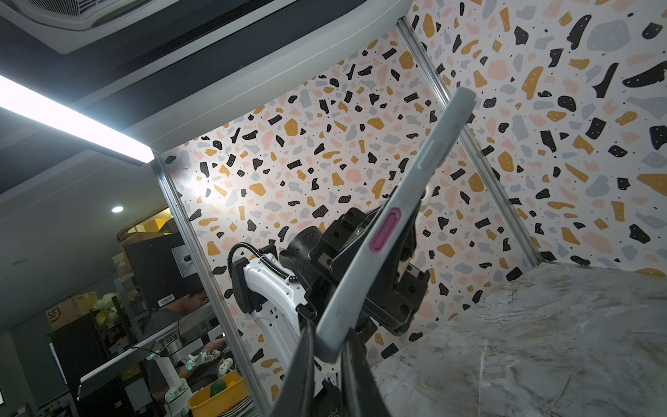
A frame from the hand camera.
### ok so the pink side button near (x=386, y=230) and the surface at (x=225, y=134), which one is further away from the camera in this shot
surface at (x=225, y=134)

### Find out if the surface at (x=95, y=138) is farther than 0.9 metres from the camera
no

